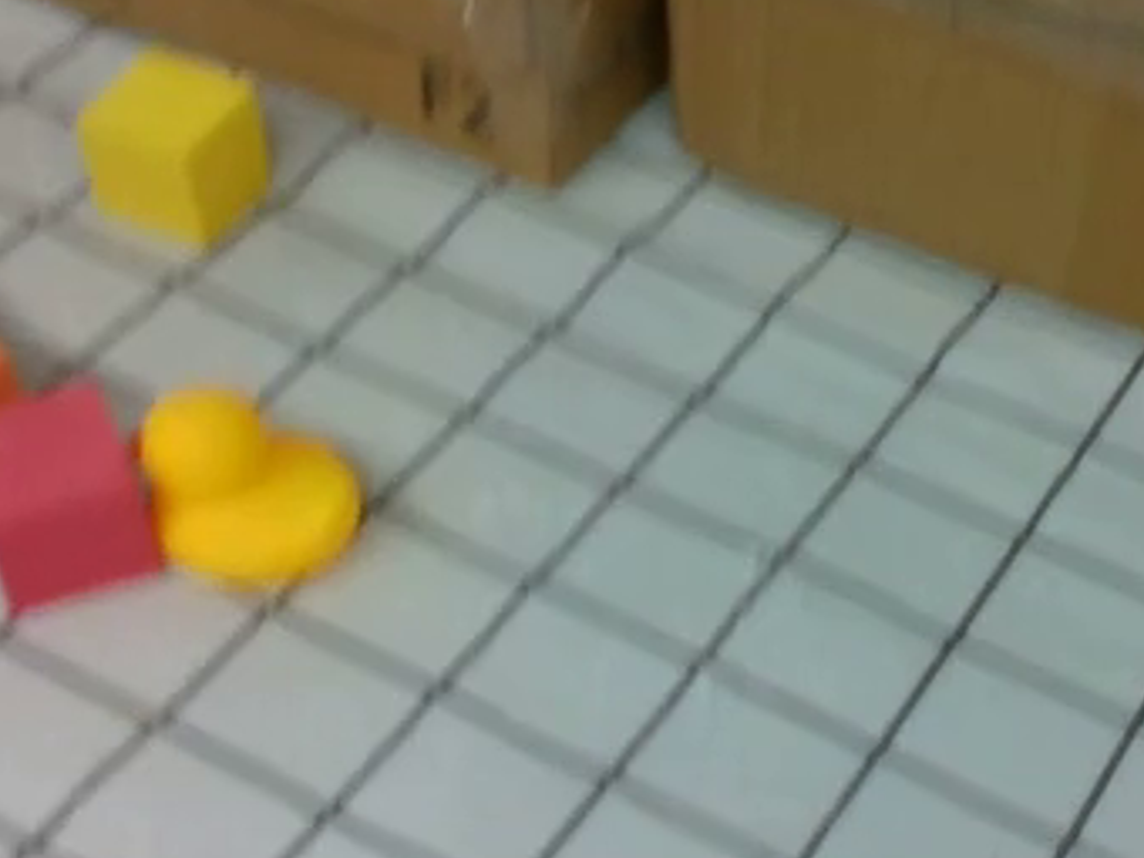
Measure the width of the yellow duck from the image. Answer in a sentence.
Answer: I'd put it at 51 millimeters.
